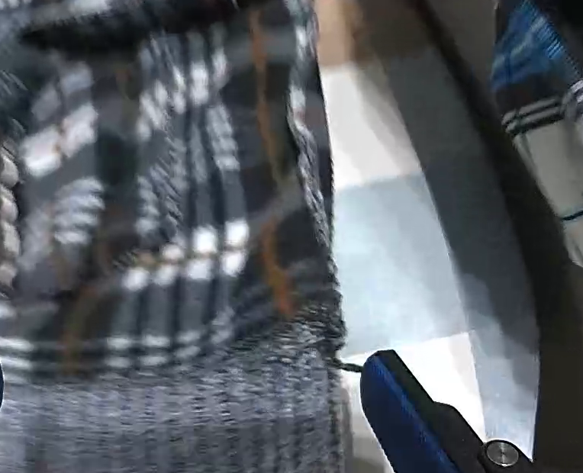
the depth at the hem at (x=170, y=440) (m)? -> About 0.125 metres from the camera.
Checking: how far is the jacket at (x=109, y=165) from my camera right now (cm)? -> 17.7 centimetres or so.
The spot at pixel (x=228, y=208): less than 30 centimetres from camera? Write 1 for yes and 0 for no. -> 1
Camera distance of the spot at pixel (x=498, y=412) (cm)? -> Maybe 13.3 centimetres.
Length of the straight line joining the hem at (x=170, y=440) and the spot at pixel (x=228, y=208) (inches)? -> Straight line: 3.3 inches.
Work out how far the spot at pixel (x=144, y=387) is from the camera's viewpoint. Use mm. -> I'd estimate 132 millimetres.
